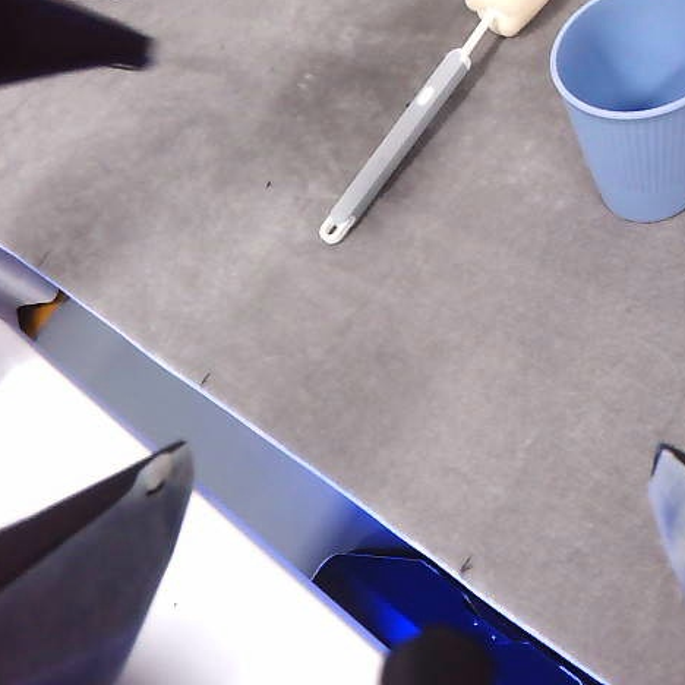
How far to go forward till I'm level with the cup? (Unit: mm) 264
hmm, the cup... left of my hand or right? right
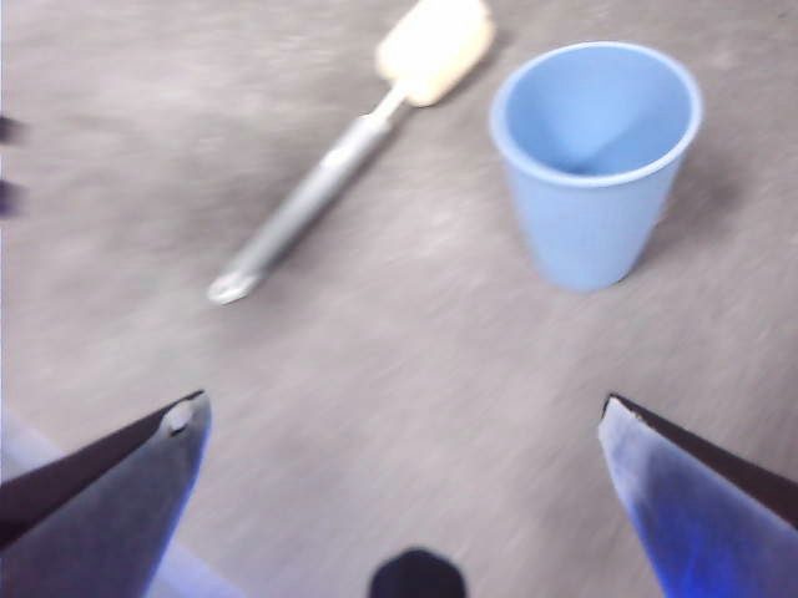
How far to go forward till I'm level with the grey handle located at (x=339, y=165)? (Unit: mm) 270
hmm, the cup... left of my hand or right? right
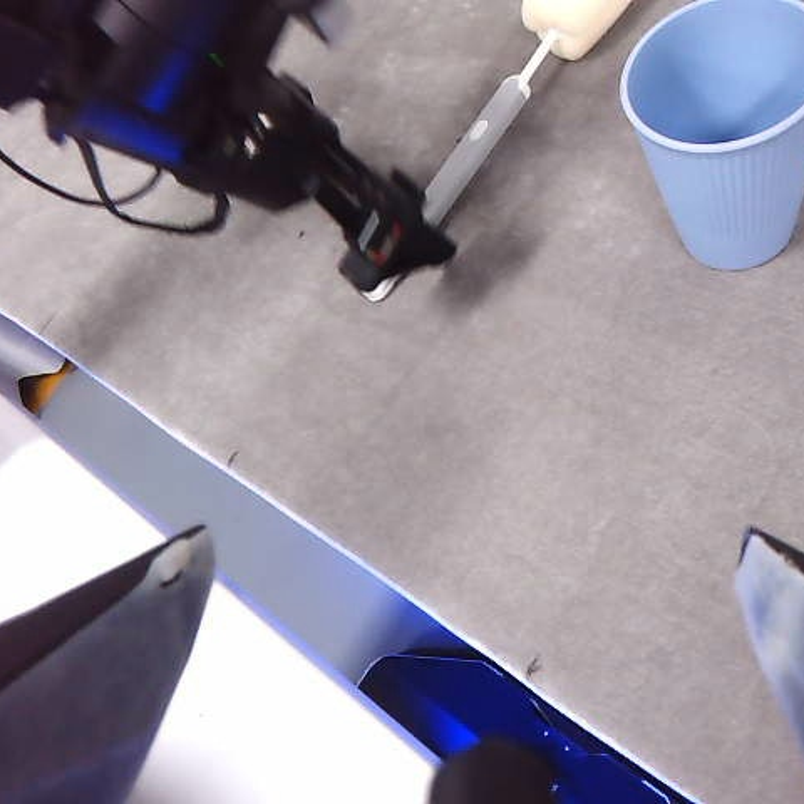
How far to go forward till I'm level with the cup? (Unit: mm) 265
hmm, the cup... left of my hand or right? right
